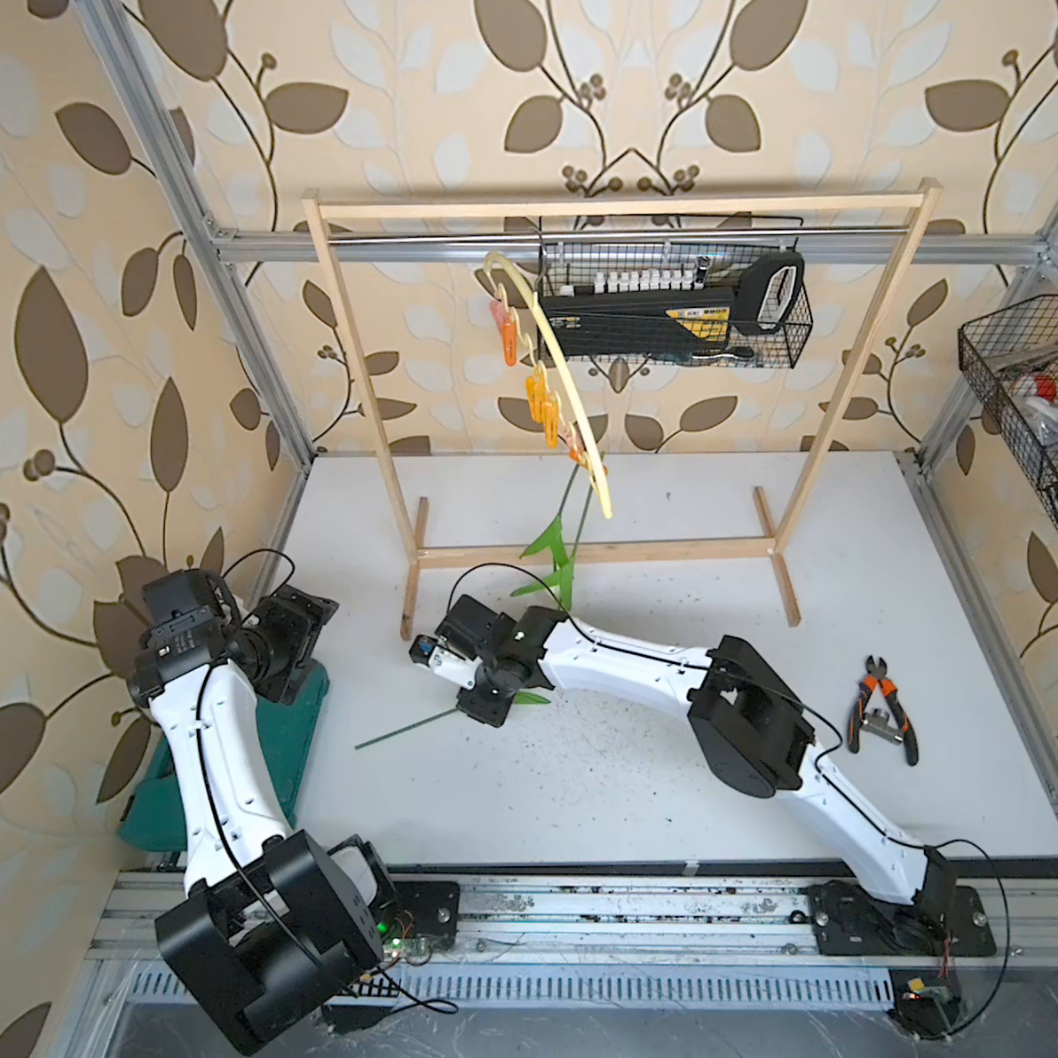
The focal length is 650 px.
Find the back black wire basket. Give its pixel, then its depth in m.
(668, 291), 0.851 m
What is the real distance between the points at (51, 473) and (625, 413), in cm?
83.1
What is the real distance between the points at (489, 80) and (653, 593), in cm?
72.8
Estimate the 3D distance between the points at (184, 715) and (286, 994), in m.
0.203
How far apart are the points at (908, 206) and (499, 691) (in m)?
0.684
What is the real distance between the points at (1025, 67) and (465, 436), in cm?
95.4
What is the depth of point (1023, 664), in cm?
101.4
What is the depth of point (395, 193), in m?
0.888
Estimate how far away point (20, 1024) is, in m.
0.649
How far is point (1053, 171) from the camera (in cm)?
86.6
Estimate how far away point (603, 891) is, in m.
0.784
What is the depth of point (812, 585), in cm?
104.4
